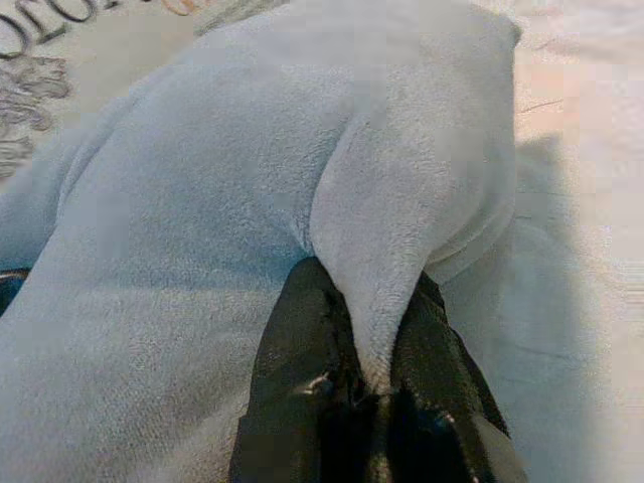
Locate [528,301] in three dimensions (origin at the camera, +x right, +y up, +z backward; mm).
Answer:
(116, -35, -229)

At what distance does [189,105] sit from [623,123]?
0.310m

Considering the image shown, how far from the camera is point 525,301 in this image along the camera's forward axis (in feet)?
0.753

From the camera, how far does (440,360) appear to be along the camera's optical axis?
0.061 m

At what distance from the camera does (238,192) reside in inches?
3.84

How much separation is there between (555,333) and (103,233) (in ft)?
0.694

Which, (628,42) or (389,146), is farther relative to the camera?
(628,42)

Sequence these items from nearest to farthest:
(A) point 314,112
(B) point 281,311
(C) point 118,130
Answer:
1. (B) point 281,311
2. (A) point 314,112
3. (C) point 118,130

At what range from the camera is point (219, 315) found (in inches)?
3.57

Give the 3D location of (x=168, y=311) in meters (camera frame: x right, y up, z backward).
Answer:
(-0.034, -0.016, -0.090)

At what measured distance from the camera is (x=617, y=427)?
0.172 metres

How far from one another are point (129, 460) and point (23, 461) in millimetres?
19

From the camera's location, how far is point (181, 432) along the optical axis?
0.075 meters

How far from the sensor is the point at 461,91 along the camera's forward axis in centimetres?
10.7

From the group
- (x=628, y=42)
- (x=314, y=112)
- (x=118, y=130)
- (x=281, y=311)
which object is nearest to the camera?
(x=281, y=311)

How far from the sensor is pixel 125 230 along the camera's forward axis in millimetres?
101

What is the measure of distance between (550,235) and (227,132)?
0.737ft

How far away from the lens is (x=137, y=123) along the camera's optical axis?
0.114 metres

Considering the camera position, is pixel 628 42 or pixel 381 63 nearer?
pixel 381 63

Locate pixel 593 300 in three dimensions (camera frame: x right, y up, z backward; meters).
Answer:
(0.141, -0.032, -0.212)

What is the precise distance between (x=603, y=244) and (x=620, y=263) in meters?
0.016
